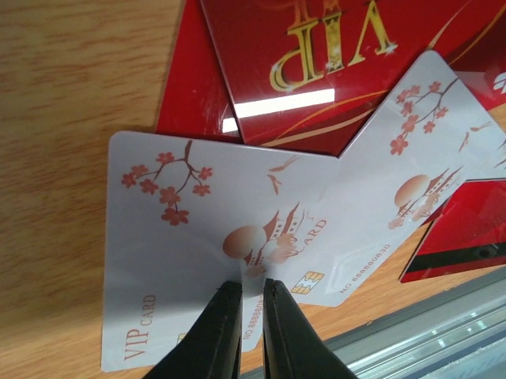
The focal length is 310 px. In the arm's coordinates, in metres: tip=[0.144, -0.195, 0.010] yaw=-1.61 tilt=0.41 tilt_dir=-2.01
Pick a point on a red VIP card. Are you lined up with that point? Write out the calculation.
Red VIP card: pixel (310, 66)
Spot straight below the gripper: (249, 290)
Gap right in the picture ≈ 0.012 m
Gap up in the picture ≈ 0.067 m
Picture right, in the arm's axes = (cos(yaw), sin(yaw)) = (cos(-1.61), sin(-1.61)) = (-0.039, -0.999)
Picture up, in the arm's axes = (-sin(yaw), cos(yaw)) = (0.999, -0.039)
Move = gap right × picture right + gap up × picture up = 0.012 × (-0.039, -0.999) + 0.067 × (0.999, -0.039) = (0.066, -0.015) m
New position = tip + move = (0.144, -0.195) + (0.066, -0.015) = (0.210, -0.210) m
Length of the move = √(0.066² + (-0.015)²) = 0.068 m
Lined up (within 0.02 m)? 0.068 ≥ 0.02, so no
